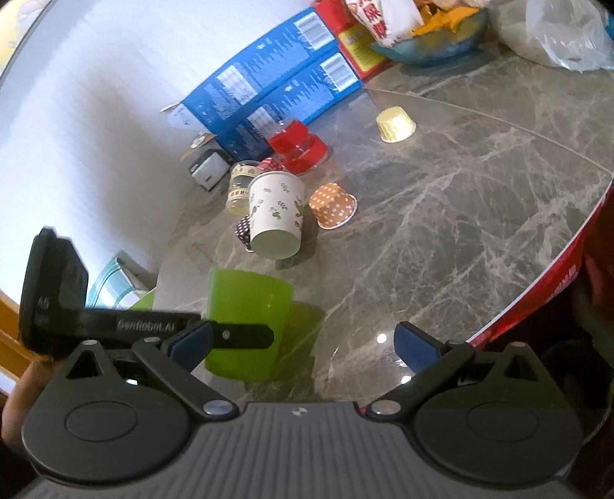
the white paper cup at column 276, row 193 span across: 5.5 centimetres
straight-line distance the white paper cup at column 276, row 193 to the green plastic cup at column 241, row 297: 13.4 centimetres
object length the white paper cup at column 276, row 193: 9.8 centimetres
